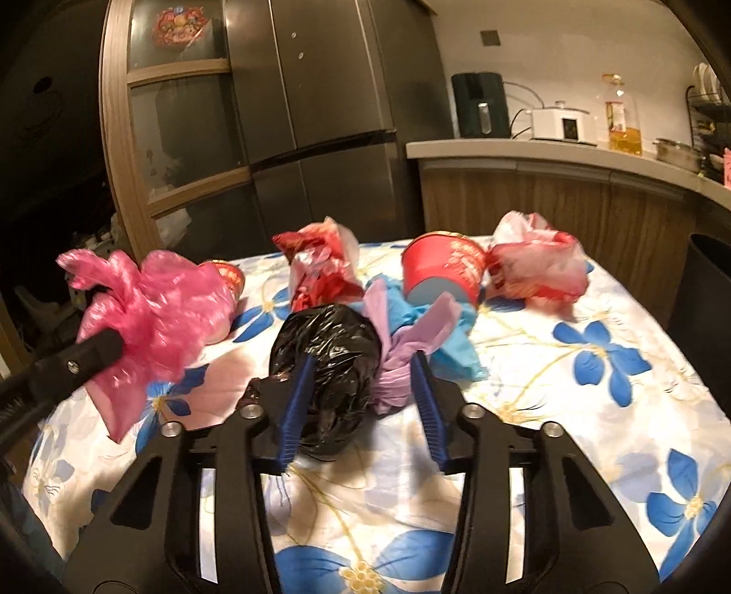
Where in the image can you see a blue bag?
(452,338)

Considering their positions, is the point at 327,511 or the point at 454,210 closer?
the point at 327,511

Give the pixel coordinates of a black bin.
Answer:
(707, 297)

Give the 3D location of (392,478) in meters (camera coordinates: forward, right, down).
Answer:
(0.119, 0.015, 0.096)

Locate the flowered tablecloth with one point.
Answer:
(594,411)

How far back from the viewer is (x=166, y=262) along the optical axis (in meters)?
0.148

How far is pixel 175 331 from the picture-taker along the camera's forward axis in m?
0.128

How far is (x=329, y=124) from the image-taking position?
2.508ft

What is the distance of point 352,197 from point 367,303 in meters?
0.752

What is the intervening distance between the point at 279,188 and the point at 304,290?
3.043 feet

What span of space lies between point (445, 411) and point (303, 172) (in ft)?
3.264

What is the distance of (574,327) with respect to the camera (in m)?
0.190

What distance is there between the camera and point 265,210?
116.3 centimetres

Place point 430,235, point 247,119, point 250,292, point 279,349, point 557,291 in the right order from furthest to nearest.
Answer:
point 247,119 > point 250,292 > point 430,235 > point 557,291 > point 279,349

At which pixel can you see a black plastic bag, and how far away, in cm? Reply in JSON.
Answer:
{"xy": [329, 347], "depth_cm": 12.9}

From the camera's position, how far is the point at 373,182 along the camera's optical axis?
794mm

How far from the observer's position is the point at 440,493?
106 millimetres

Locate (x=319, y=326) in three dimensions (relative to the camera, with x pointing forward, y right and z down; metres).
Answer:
(0.140, -0.022, 0.018)

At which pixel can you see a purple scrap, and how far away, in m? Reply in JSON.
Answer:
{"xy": [397, 360], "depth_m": 0.155}

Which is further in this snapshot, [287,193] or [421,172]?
[287,193]

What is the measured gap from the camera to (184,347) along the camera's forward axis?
13.2 centimetres

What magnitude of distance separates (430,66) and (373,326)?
1251mm
